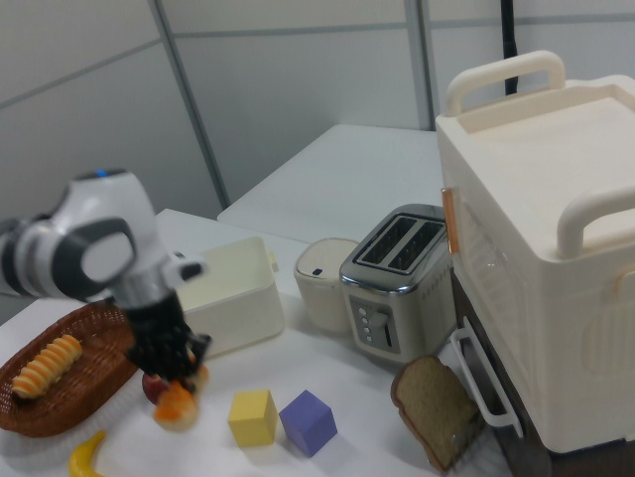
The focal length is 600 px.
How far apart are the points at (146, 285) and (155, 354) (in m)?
0.125
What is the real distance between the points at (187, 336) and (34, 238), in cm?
25.0
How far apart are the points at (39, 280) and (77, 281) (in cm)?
4.7
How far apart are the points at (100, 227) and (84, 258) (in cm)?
4.5
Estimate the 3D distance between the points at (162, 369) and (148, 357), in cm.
3.7
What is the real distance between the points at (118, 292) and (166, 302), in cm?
6.4
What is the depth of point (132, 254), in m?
0.736
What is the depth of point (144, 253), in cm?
77.6
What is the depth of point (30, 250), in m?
0.686
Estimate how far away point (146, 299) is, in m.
0.790
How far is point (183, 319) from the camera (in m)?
0.848
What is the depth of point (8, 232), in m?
0.721
